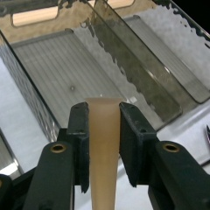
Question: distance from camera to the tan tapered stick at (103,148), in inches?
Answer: 3.3 inches

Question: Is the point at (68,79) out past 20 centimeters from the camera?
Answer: yes

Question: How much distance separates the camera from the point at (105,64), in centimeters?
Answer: 34.4 centimeters

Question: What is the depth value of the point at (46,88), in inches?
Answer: 11.6 inches

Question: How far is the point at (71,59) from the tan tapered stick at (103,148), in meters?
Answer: 0.281 meters

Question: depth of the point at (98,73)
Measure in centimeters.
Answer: 34.1 centimeters

